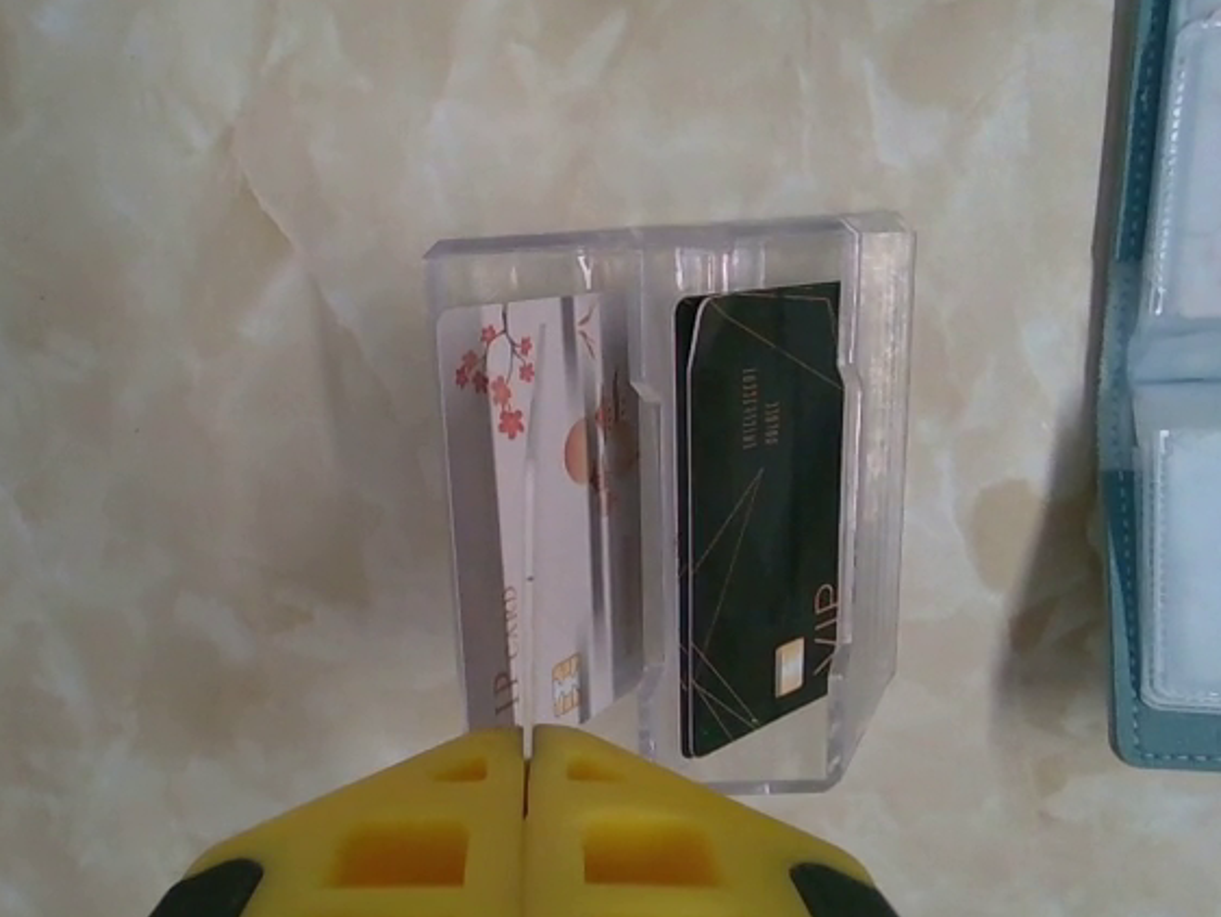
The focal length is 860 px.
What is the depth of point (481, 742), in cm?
8.5
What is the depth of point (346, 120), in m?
0.19
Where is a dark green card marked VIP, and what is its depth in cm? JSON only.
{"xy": [759, 394], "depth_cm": 15.3}
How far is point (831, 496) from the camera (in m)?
0.17
